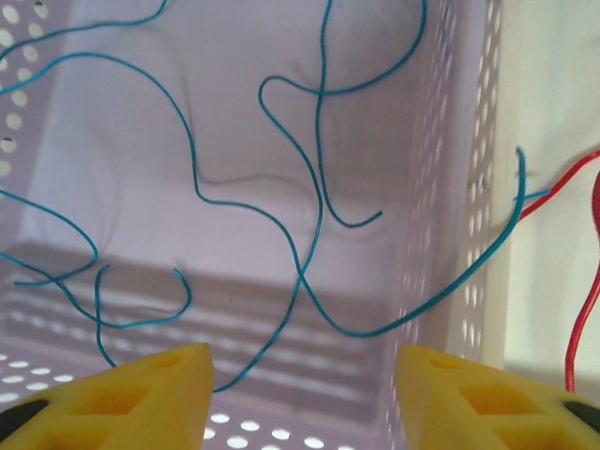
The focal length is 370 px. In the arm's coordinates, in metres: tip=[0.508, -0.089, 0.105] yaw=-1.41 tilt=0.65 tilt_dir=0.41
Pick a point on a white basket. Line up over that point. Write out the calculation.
White basket: at (100, 155)
Spot straight below the gripper: (337, 326)
Gap right in the image ≈ -0.145 m
Gap up in the image ≈ 0.100 m
Image right, in the arm's axes = (cos(yaw), sin(yaw)) = (cos(-1.41), sin(-1.41)) = (0.160, -0.987)
Image up, in the arm's axes = (-sin(yaw), cos(yaw)) = (0.987, 0.160)
Move = gap right × image right + gap up × image up = -0.145 × (0.160, -0.987) + 0.100 × (0.987, 0.160) = (0.076, 0.159) m
New position = tip + move = (0.508, -0.089) + (0.076, 0.159) = (0.584, 0.070) m
Distance to move = √(0.076² + 0.159²) = 0.176 m
Lined up before moving (within 0.02 m)? 0.176 ≥ 0.02, so no
